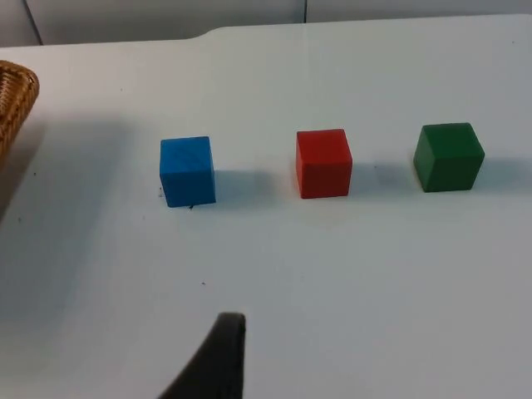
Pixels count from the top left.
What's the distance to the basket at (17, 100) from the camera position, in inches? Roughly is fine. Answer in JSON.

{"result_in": 20}

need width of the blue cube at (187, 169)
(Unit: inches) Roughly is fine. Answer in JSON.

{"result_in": 2}

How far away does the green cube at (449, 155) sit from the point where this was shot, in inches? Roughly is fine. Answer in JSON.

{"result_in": 19}

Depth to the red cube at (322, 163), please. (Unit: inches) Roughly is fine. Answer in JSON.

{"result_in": 19}

